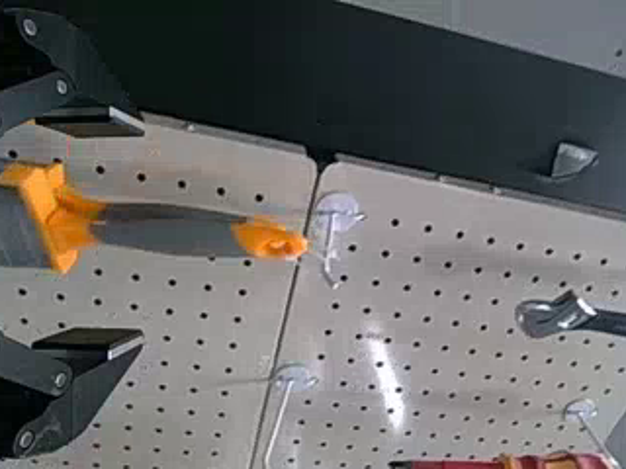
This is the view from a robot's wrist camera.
Q: I'd like the distance from the camera to point (92, 430). (Unit: cm)
A: 42.0 cm
Q: For this image, determine the depth of point (329, 262). (Unit: cm)
A: 35.4 cm
Q: Find the distance between the paintbrush @ (153, 229) and the wrench @ (595, 317). (Unit: cm)
A: 29.6 cm
Q: How far back from the lens is point (511, 202)? (Unit: cm)
A: 34.5 cm
Q: What is the distance between the camera and the paintbrush @ (153, 229)? (Unit: cm)
A: 23.4 cm
